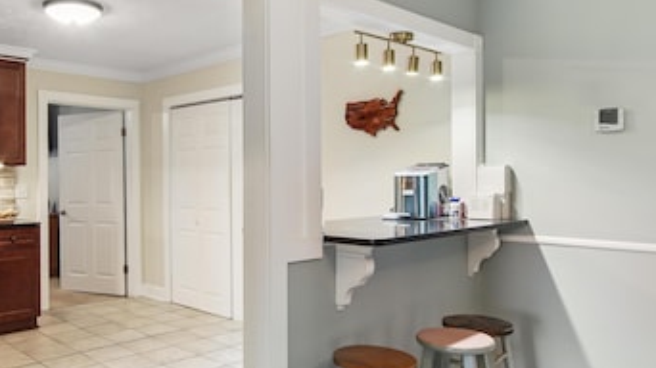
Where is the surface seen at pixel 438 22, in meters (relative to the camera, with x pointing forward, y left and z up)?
(3.23, -0.57, 0.87)

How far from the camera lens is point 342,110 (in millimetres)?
4320

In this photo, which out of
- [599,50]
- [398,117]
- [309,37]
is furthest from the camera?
[398,117]

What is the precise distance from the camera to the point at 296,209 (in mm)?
2342

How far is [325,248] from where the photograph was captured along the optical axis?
249 centimetres

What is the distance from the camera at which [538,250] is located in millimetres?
3493

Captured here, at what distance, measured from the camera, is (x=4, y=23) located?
3934 mm

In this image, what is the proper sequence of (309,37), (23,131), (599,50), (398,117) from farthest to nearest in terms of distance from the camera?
(23,131) > (398,117) > (599,50) > (309,37)

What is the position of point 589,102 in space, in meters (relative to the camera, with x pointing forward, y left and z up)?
(3.32, -1.36, 0.44)

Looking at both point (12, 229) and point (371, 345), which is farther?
point (12, 229)

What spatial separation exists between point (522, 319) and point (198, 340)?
2393 mm

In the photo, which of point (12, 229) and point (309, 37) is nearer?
point (309, 37)

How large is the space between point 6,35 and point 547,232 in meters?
4.09

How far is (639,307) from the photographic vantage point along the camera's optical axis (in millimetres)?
3207

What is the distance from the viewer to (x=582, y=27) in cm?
334

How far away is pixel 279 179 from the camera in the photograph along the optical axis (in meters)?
2.26

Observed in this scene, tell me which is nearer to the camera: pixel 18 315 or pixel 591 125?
pixel 591 125

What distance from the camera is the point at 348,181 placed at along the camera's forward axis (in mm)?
4287

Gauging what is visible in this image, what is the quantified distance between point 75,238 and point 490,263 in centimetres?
463

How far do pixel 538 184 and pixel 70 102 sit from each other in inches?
169

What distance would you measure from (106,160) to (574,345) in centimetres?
477

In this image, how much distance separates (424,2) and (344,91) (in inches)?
49.4

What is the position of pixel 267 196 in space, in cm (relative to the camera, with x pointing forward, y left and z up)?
(223, 24, -5)
